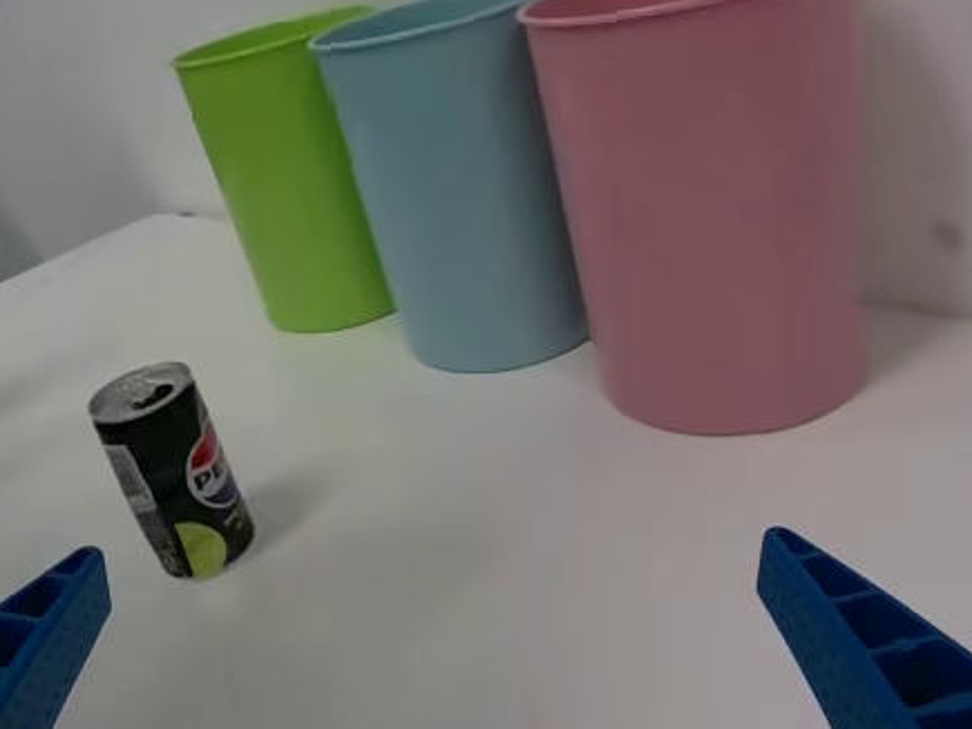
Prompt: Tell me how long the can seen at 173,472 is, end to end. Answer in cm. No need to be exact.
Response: Around 11 cm.

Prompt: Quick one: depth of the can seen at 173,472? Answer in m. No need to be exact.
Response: Around 0.43 m.

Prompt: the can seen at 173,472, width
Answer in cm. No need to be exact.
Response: Around 5 cm.

